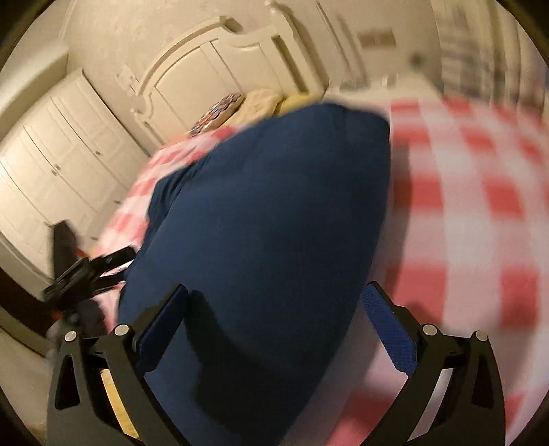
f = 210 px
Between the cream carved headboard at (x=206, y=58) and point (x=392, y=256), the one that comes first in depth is point (x=392, y=256).
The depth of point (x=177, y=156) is 49.8cm.
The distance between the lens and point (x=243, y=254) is 12.1cm.
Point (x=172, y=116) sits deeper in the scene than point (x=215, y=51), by 51.4cm.
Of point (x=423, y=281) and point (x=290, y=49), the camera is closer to point (x=423, y=281).
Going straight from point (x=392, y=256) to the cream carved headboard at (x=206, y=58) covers 131.8cm.
